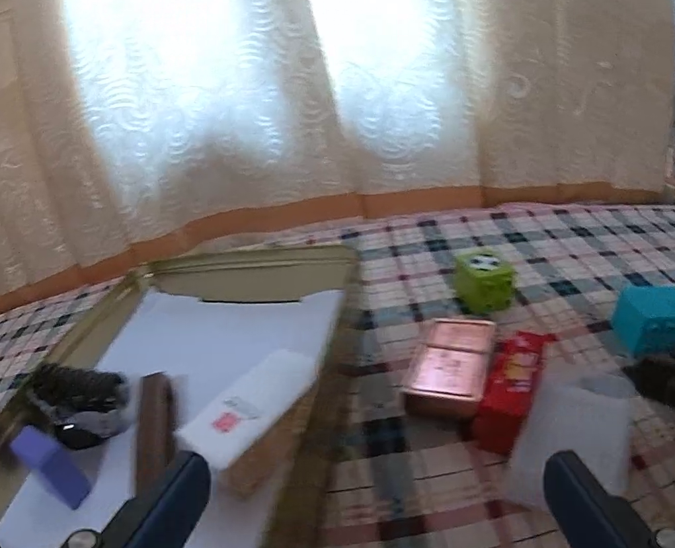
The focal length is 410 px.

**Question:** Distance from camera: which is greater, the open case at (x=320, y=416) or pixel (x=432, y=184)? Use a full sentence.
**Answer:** Of the open case at (x=320, y=416) and pixel (x=432, y=184), the one sitting further away is pixel (x=432, y=184).

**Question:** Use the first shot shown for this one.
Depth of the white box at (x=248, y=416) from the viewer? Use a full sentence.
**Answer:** The distance between the lens and the white box at (x=248, y=416) is 0.176 meters.

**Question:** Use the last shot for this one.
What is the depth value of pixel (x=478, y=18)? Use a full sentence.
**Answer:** Pixel (x=478, y=18) appears at a camera distance of 0.360 meters.

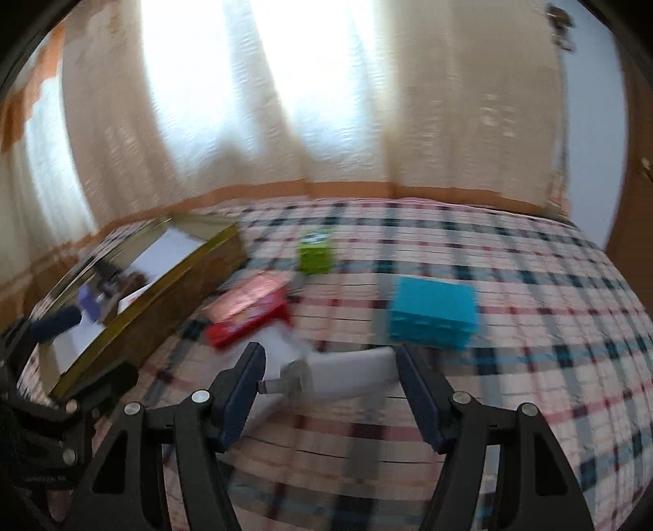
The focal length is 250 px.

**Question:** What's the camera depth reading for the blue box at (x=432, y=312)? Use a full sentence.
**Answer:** The distance between the camera and the blue box at (x=432, y=312) comes out to 0.158 meters.

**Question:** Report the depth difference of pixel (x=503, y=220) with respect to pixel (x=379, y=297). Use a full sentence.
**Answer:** Subtracting the depth of pixel (x=379, y=297) from that of pixel (x=503, y=220) gives 0.096 meters.

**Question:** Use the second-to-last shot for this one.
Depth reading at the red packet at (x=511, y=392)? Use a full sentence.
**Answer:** Measured from the camera, the red packet at (x=511, y=392) is 0.166 meters away.

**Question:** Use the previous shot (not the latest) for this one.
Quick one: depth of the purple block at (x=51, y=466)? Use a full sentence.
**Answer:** Relative to the camera, the purple block at (x=51, y=466) sits at a depth of 0.149 meters.

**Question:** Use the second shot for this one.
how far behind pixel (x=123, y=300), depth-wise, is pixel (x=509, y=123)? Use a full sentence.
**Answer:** Compared with pixel (x=123, y=300), pixel (x=509, y=123) is farther from the lens by 0.049 meters.

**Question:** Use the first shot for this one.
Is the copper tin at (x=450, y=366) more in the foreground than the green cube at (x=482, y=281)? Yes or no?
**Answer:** yes

